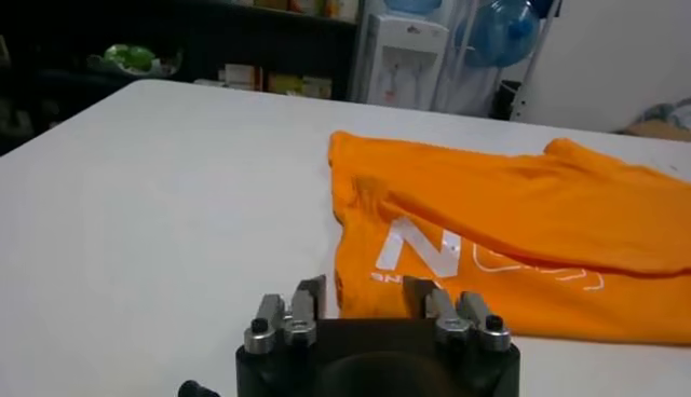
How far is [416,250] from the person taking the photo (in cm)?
28.3

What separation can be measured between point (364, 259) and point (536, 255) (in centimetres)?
14.2

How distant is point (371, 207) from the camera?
324 mm

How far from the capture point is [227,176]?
0.347 metres

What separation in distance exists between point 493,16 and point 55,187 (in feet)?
5.327

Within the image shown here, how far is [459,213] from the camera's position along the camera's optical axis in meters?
0.341

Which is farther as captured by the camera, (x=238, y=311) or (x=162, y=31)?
(x=162, y=31)

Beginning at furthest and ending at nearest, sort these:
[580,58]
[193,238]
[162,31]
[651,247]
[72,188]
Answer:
1. [580,58]
2. [162,31]
3. [651,247]
4. [72,188]
5. [193,238]

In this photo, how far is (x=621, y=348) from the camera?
22.7cm

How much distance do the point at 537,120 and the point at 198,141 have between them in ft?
6.914

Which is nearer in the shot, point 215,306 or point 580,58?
point 215,306

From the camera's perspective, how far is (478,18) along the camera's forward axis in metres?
1.489

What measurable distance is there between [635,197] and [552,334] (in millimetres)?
321

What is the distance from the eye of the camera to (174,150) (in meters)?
0.378

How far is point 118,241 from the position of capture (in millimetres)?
250

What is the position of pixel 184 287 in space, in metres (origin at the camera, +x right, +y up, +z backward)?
(-0.101, -0.052, -0.222)

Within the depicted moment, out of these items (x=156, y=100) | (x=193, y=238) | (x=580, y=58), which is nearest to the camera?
(x=193, y=238)

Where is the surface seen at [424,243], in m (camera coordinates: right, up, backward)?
(0.065, -0.032, -0.293)

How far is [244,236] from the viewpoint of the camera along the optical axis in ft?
0.893

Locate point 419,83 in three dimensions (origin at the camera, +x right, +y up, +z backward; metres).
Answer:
(0.322, 0.527, -1.553)

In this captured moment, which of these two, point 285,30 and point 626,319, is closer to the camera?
point 626,319

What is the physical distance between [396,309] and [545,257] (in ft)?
0.476

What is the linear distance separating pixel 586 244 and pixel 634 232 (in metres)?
0.079
